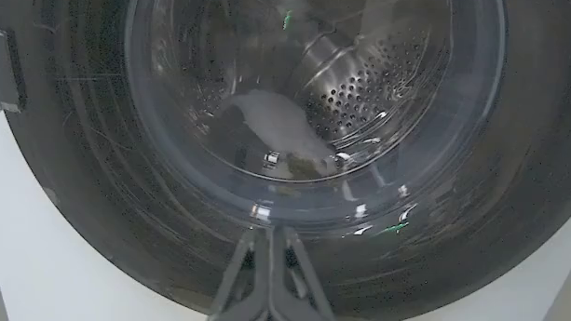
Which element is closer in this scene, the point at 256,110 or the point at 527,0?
the point at 527,0

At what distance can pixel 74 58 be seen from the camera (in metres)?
0.362

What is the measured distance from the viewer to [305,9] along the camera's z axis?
1.361ft

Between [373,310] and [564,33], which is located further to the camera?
[373,310]

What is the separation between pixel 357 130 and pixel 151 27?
21.3 cm

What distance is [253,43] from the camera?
16.84 inches

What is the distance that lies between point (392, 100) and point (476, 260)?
16.7 centimetres

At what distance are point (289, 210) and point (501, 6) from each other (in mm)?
255

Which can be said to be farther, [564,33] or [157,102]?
[157,102]

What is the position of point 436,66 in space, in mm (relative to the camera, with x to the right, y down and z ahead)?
(136, -83, 422)

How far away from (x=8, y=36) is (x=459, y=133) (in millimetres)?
378

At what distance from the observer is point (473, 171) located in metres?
0.394

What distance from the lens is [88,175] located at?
39.0 centimetres

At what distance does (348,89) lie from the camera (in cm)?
44.8

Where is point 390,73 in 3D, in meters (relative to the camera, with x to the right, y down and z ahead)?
(0.098, -0.080, 0.436)

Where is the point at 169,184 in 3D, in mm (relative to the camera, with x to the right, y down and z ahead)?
(-108, 24, 421)

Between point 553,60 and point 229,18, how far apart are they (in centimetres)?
26.2

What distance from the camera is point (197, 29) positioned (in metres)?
0.411

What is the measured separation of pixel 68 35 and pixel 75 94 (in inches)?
1.78

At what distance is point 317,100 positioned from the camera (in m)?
0.454

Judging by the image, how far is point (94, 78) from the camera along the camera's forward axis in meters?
0.374
